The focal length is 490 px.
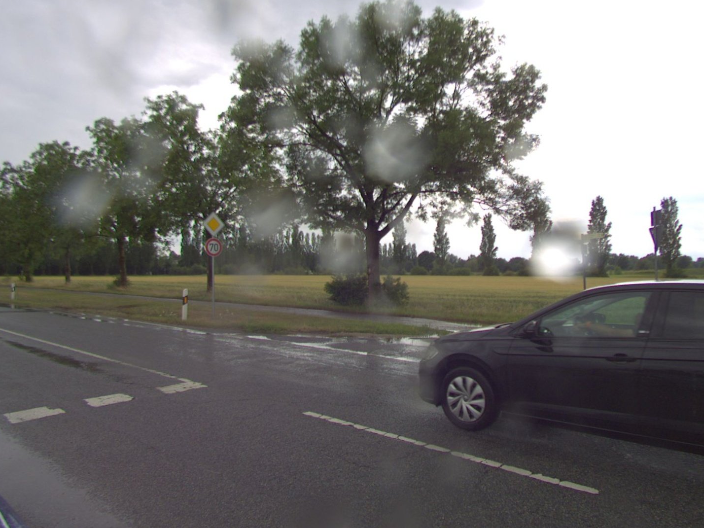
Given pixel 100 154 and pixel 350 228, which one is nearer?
pixel 350 228

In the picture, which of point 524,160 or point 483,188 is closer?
point 524,160

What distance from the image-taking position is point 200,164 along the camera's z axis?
93.9ft

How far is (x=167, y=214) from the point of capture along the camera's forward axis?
92.3ft

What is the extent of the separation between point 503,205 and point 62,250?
1811 inches

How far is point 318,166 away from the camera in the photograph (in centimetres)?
2259

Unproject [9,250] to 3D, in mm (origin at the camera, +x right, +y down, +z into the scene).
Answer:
(-38428, -1464, 58046)

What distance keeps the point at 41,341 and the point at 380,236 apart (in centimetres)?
1339

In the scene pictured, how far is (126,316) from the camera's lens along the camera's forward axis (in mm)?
19489

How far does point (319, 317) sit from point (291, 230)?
1467 cm

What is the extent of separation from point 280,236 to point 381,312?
10.3 metres

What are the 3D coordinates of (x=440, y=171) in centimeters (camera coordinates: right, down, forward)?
(349, -353, 1916)

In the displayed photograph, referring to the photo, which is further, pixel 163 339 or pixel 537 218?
pixel 537 218

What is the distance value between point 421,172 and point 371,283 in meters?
6.53

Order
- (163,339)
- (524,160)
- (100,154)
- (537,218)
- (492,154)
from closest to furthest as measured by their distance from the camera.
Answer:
(163,339) → (492,154) → (524,160) → (537,218) → (100,154)

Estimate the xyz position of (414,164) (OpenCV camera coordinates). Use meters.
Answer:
(2.13, -3.26, 16.41)

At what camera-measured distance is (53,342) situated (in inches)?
436

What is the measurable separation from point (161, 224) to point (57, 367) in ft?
83.3

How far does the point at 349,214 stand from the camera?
20.5 m

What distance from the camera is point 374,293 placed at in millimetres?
21169

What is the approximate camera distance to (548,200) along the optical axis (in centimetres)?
1871

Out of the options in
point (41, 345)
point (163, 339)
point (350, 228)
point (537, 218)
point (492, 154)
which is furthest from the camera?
point (350, 228)

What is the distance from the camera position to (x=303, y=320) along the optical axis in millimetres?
16537
